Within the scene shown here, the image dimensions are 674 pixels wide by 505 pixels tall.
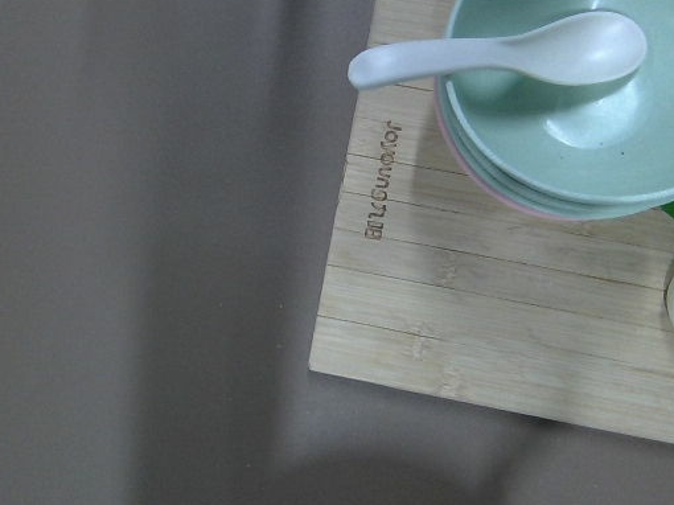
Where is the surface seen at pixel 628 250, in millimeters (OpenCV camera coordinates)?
(169, -1, 363)

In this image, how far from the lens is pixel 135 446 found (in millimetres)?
383

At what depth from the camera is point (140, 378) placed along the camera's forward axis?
382 millimetres

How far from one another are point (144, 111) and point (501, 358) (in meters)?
0.27

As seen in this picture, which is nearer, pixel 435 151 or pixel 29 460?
pixel 435 151

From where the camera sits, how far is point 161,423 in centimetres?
38.3

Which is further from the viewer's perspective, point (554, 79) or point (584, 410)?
point (584, 410)

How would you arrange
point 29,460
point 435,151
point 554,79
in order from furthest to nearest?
point 29,460
point 435,151
point 554,79

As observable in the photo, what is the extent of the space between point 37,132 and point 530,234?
1.022 ft

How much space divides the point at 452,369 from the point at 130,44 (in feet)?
0.93

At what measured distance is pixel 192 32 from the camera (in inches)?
14.78

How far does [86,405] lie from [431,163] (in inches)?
10.32

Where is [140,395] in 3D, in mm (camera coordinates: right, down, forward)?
(-124, 90, 382)

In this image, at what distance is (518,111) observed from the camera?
0.31m

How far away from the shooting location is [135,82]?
37.7 centimetres

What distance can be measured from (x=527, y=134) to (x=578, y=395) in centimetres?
16.1

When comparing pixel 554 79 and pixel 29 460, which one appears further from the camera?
pixel 29 460

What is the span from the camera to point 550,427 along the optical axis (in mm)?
376

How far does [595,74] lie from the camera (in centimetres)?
29.6

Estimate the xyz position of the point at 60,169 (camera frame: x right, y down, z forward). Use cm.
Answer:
(-17.6, -5.3, 38.0)

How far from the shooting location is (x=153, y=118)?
37.7 centimetres

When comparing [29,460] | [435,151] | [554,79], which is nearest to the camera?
[554,79]

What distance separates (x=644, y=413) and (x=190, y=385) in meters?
0.27
